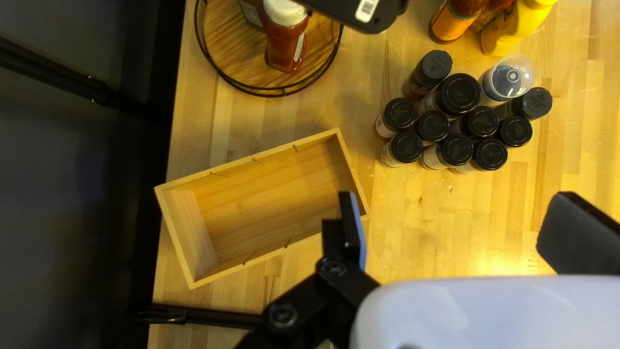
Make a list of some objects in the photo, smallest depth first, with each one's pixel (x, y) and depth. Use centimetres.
- red ketchup bottle: [284, 22], 37.7 cm
- clear plastic bottle: [513, 75], 44.2 cm
- spice jar: [458, 94], 44.8 cm
- spice jar: [537, 101], 45.9 cm
- spice jar: [407, 147], 46.0 cm
- spice jar: [490, 154], 46.3 cm
- spice jar: [514, 131], 46.4 cm
- spice jar: [482, 121], 46.5 cm
- spice jar: [435, 65], 46.5 cm
- spice jar: [456, 150], 46.6 cm
- spice jar: [432, 127], 46.7 cm
- spice jar: [399, 114], 47.0 cm
- yellow mustard bottle: [518, 21], 47.7 cm
- round wooden tray: [235, 48], 56.4 cm
- wooden box: [221, 221], 57.1 cm

